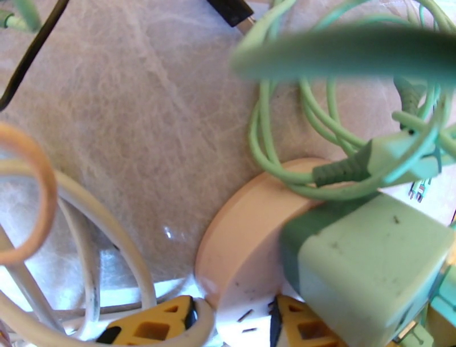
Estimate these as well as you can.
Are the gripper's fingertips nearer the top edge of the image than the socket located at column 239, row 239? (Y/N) N
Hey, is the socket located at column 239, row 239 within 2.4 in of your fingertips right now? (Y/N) Y
